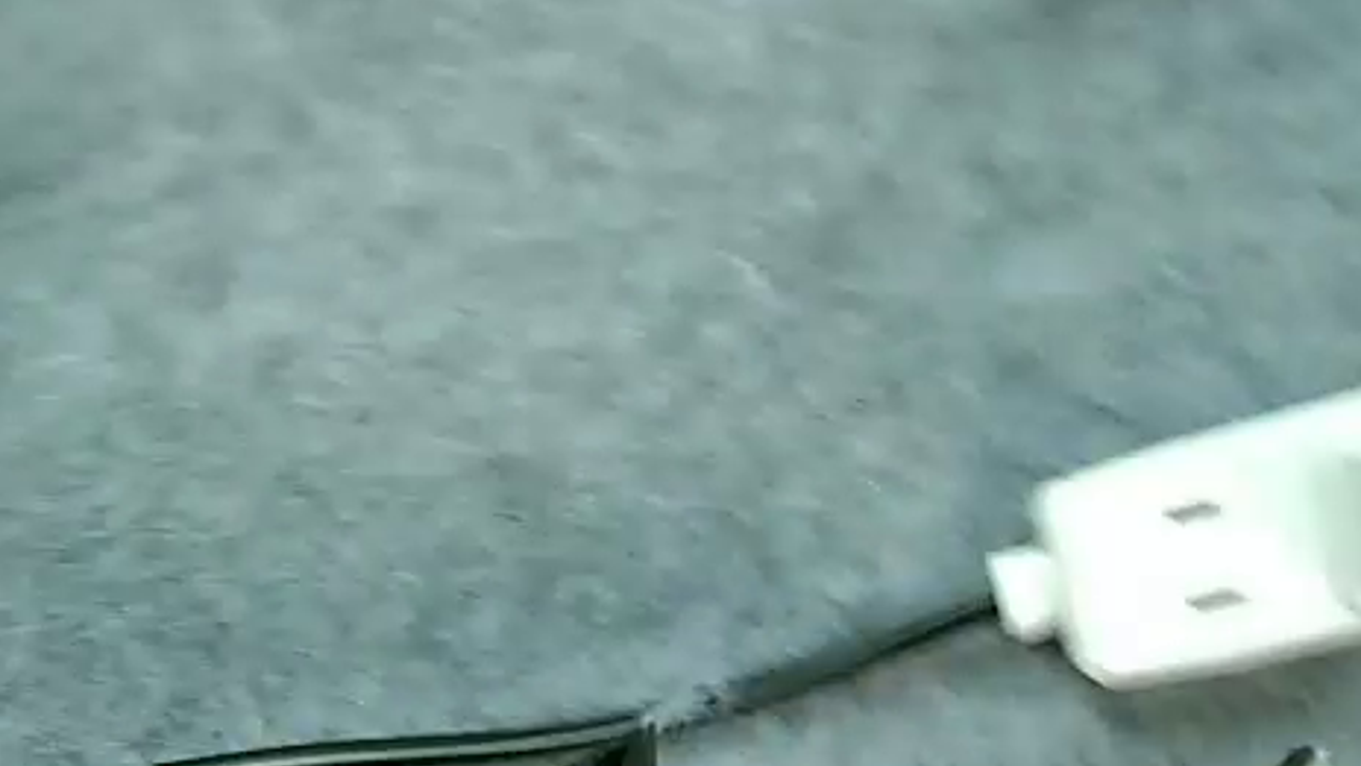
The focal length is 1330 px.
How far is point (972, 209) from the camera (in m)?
0.185
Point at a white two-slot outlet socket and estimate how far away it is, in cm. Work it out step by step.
Location: (1236, 541)
Edge pixels: (1209, 435), (1268, 662)
Span in the image = sqrt((1268 - 1209)**2 + (662 - 435)**2) = 235 px
True span ~ 3.0 cm
Depth = focal length * true span / span in the image = 1330 * 3.0 / 235 = 17.0 cm
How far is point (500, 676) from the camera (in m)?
0.201
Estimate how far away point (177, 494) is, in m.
0.206
